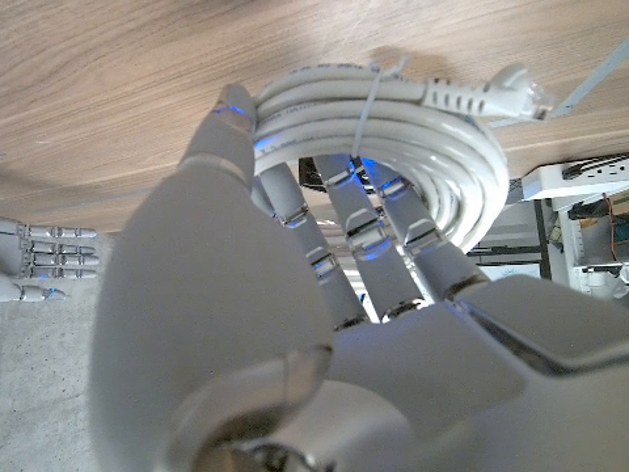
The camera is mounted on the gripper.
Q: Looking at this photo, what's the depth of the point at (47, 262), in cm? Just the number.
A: 42.8
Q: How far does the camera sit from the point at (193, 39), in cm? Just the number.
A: 24.4
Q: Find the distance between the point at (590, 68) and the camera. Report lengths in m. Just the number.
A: 0.347
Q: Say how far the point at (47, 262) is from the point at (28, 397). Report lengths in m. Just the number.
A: 0.656
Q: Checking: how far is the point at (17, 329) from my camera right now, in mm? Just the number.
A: 738
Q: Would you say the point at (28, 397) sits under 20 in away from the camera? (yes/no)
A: No
